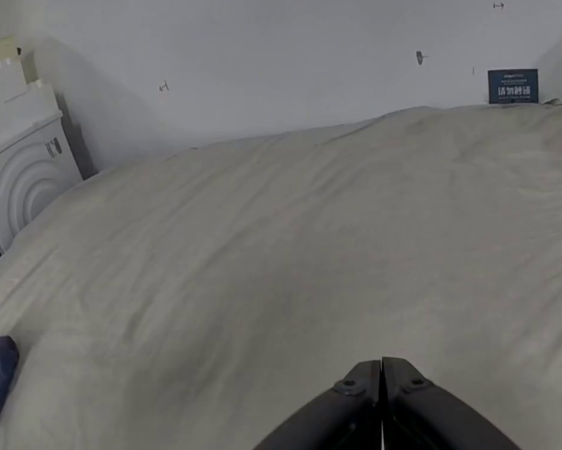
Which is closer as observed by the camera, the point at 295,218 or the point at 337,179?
the point at 295,218

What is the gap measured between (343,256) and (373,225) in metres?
0.08

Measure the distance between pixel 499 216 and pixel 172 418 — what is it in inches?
19.44

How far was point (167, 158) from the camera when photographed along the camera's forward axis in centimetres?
125.3

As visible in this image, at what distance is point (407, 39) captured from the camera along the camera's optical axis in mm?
906

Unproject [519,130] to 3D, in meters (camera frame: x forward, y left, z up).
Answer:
(0.626, -0.541, 0.226)

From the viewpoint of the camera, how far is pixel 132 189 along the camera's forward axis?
3.408ft

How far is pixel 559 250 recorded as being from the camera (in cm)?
31.4

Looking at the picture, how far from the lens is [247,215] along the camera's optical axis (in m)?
0.64

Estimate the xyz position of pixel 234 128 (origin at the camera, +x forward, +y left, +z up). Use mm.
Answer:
(1274, 190, 359)

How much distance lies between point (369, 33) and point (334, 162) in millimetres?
519

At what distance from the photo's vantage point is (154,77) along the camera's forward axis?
4.180 ft

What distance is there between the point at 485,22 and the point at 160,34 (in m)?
1.17

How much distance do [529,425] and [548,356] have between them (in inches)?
2.95

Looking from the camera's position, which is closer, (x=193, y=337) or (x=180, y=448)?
(x=180, y=448)

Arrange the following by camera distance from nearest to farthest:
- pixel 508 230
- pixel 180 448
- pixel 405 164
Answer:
pixel 180 448 → pixel 508 230 → pixel 405 164

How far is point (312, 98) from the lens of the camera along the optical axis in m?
1.12

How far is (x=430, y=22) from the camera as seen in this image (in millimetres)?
851

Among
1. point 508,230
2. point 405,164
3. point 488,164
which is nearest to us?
point 508,230

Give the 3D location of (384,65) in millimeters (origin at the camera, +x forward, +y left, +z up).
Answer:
(975, -307, 516)

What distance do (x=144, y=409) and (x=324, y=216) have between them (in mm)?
390

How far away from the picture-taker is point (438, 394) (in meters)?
0.07

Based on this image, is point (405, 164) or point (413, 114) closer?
point (405, 164)
